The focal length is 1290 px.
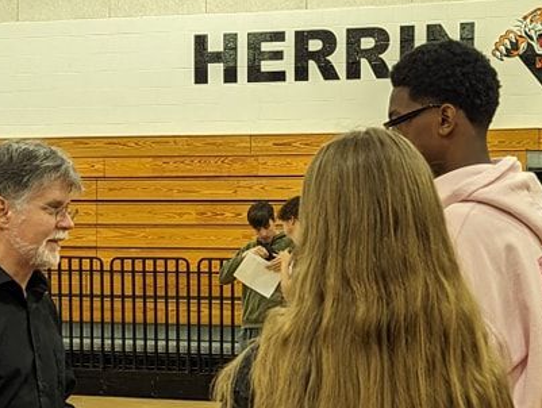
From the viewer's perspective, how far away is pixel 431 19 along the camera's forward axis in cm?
1220

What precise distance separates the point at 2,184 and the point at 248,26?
10.2 meters

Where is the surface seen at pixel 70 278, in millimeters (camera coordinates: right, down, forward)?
(-2079, 788, 13569)

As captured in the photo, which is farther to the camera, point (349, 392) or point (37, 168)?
point (37, 168)

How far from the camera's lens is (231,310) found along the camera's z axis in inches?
500

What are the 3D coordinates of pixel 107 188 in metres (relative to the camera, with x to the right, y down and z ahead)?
(-1.69, -0.15, 13.59)

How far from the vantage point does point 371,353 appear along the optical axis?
1.59 meters

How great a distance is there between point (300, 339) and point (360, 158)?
0.24m

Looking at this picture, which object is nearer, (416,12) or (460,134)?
(460,134)

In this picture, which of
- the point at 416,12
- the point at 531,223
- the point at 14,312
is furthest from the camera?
the point at 416,12

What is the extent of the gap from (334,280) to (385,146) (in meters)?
0.19

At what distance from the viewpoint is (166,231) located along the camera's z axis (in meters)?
13.4

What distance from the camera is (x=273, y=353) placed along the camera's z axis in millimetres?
1598

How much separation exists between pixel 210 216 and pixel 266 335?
459 inches

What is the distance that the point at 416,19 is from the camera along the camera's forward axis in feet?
40.2

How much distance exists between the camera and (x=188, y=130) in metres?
13.2

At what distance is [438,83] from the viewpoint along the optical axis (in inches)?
97.3

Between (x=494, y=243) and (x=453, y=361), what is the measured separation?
2.55ft

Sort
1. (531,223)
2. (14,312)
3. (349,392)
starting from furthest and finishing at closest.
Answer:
(14,312), (531,223), (349,392)

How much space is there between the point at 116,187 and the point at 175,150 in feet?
2.56

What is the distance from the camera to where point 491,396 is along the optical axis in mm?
1648

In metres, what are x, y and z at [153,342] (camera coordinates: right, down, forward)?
(-1.18, 1.39, 12.95)

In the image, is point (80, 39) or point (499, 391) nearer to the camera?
point (499, 391)
